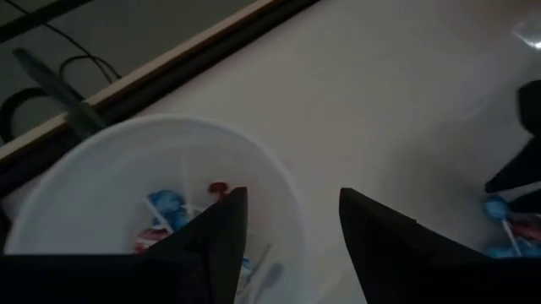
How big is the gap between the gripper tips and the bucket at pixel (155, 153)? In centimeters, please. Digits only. 11.7
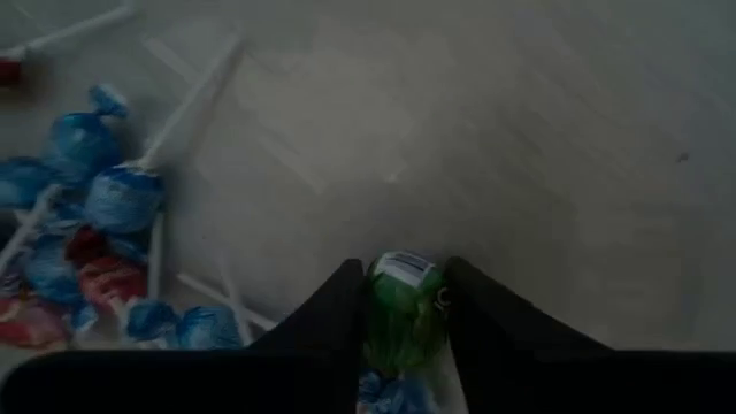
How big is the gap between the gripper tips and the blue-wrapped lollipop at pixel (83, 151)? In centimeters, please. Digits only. 11.5
